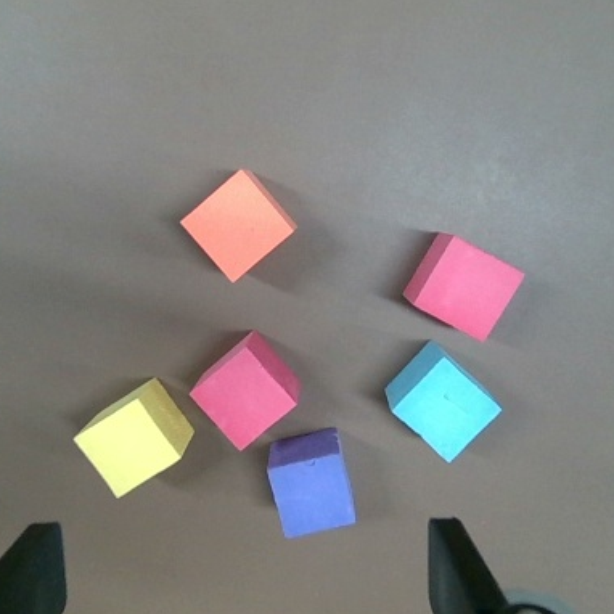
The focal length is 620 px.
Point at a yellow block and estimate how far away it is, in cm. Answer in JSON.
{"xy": [135, 436], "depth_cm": 48.3}
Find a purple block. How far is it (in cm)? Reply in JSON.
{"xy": [307, 471], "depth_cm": 48.1}
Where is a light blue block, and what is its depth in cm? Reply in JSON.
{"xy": [447, 407], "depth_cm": 46.8}
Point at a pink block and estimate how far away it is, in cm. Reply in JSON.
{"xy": [249, 388], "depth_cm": 47.4}
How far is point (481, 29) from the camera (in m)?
0.476
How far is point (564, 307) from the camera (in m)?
0.507
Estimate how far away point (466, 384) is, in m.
0.464
